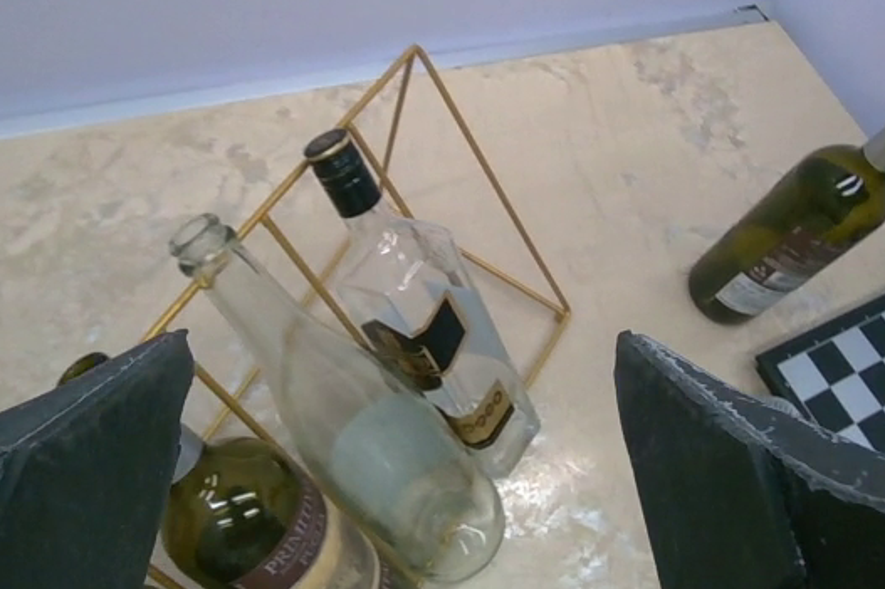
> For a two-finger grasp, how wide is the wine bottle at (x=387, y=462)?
0.062 metres
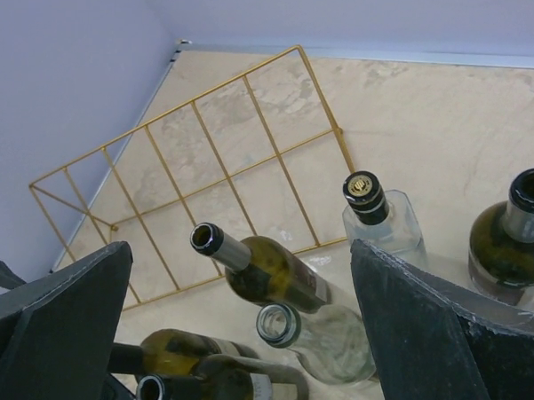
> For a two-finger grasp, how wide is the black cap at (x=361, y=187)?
0.028 metres
